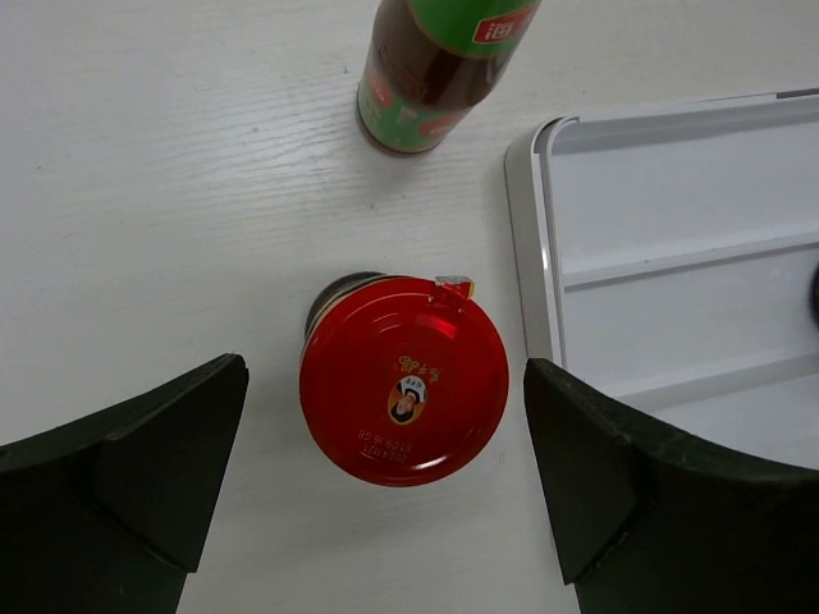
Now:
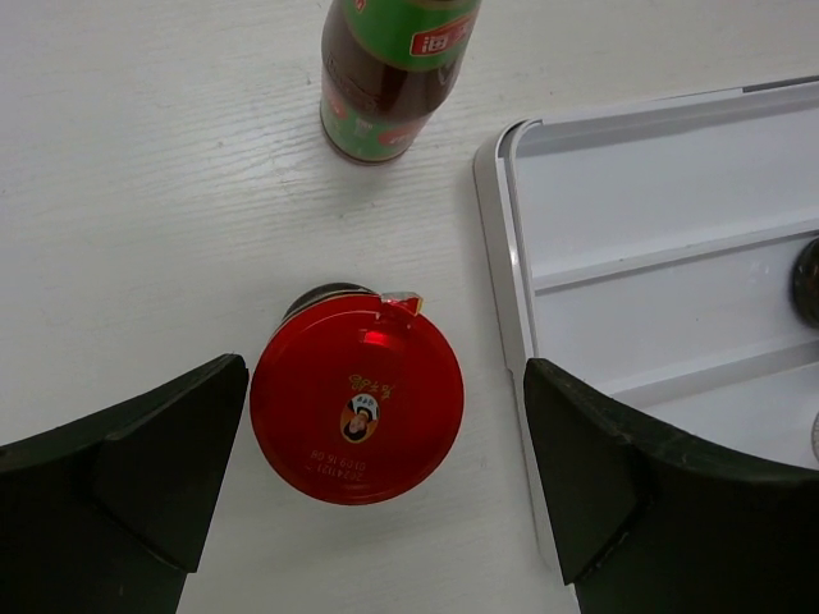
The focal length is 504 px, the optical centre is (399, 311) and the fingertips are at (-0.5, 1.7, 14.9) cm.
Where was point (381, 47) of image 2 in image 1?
[441, 33]
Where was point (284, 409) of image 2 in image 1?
[333, 390]
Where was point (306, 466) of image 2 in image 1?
[352, 446]
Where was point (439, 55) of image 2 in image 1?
[498, 44]
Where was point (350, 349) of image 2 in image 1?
[400, 332]
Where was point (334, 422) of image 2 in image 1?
[382, 404]
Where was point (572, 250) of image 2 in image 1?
[600, 248]
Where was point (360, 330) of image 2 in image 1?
[411, 313]
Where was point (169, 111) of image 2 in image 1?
[206, 95]
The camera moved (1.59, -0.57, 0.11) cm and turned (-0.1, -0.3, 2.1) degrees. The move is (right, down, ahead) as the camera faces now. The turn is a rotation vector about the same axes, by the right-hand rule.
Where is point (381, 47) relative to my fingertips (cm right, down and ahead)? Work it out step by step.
In image 1: (441, 33)
Lens distortion: small
With the camera's turn undone = (441, 33) rotated by (0.1, 0.3, -2.1) degrees = (433, 30)
Shift in x = 433 - 381 = 52 px
Pixels from centre = 433 - 399 = 34 px
Depth = (focal length × move right - pixels from centre × move ahead) / shift = (504 × 1.59 - 34 × 0.11) / 52 = (801.36 - 3.74) / 52 = 797.62 / 52 = 15.3 cm
Right of the camera = (x - centre x) × depth / focal length = (381 - 399) × 15.3 / 504 = -0.5 cm
Down from the camera = (y - centre y) × depth / focal length = (47 - 311) × 15.3 / 504 = -8.0 cm
From the fingertips = (right, down, depth) - fingertips = (-0.5, -8.0, 15.3) - (-0.5, 1.7, 14.9) = (0.0, -9.7, 0.4) cm
If I closed now, would that point be between the fingertips? no
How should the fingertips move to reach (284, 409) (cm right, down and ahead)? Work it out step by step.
In image 1: (333, 390)
Lens distortion: small
With the camera's turn undone = (333, 390) rotated by (0.1, 0.3, -2.1) degrees = (339, 391)
Shift in x = 339 - 284 = 55 px
Pixels from centre = 339 - 399 = -60 px
Depth = (focal length × move right - pixels from centre × move ahead) / shift = (504 × 1.59 - (-60) × 0.11) / 55 = (801.36 - (-6.6)) / 55 = 807.96 / 55 = 14.7 cm
Right of the camera = (x - centre x) × depth / focal length = (284 - 399) × 14.7 / 504 = -3.4 cm
Down from the camera = (y - centre y) × depth / focal length = (409 - 311) × 14.7 / 504 = 2.9 cm
From the fingertips = (right, down, depth) - fingertips = (-3.4, 2.9, 14.7) - (-0.5, 1.7, 14.9) = (-2.9, 1.2, -0.2) cm
If I closed now, would that point be between the fingertips? maybe
